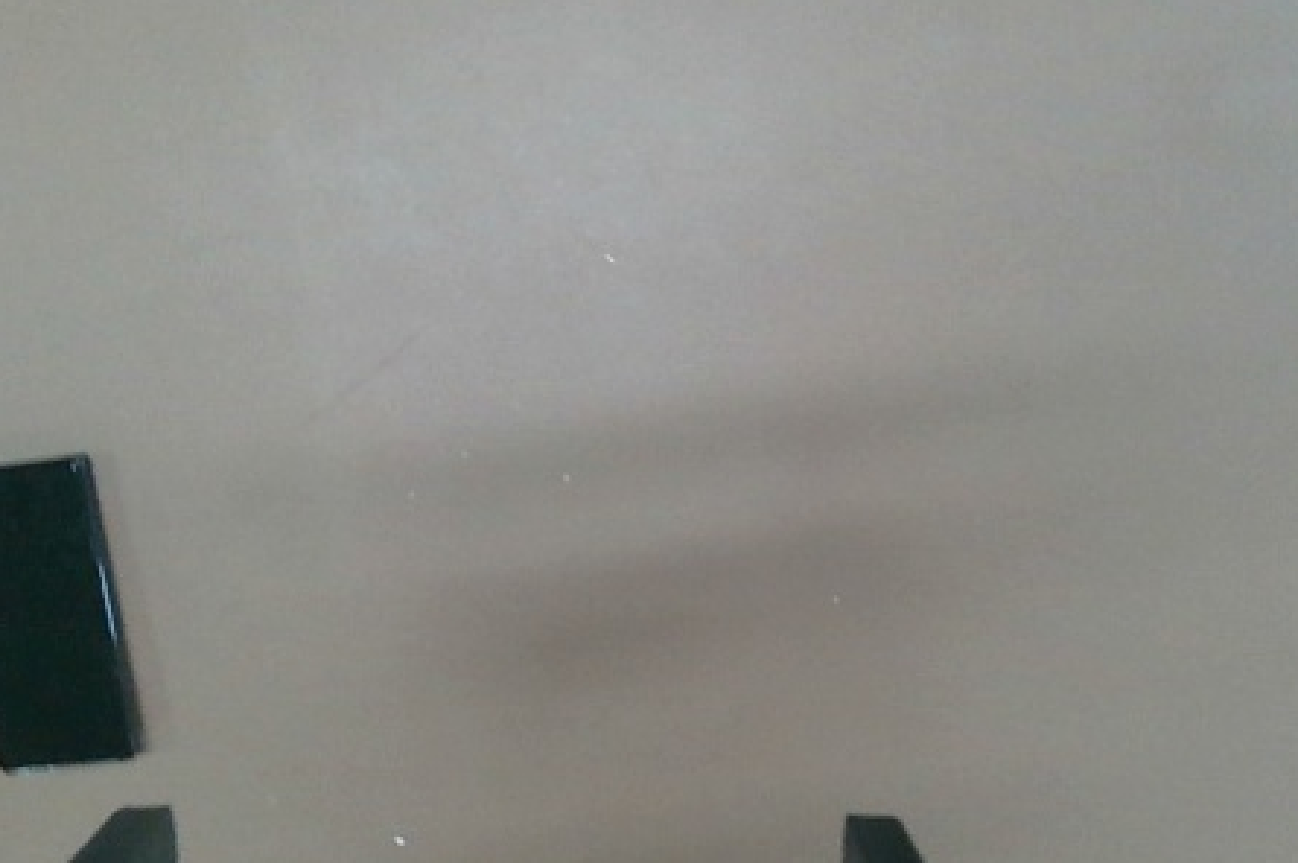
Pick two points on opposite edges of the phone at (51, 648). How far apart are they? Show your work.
Real size ~ 15.6 cm
Endpoints: (14, 464), (75, 764)
Apparent size = sqrt((75 - 14)**2 + (764 - 464)**2) = 306 px
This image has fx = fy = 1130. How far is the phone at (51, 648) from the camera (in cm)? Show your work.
Depth = focal length * real size / apparent size = 1130 * 15.6 / 306 = 57.6 cm
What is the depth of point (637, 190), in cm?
54.1
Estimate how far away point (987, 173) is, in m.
0.538
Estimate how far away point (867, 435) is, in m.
0.554
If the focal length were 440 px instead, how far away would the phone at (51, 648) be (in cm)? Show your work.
Depth = focal length * real size / apparent size = 440 * 15.6 / 306 = 22.4 cm
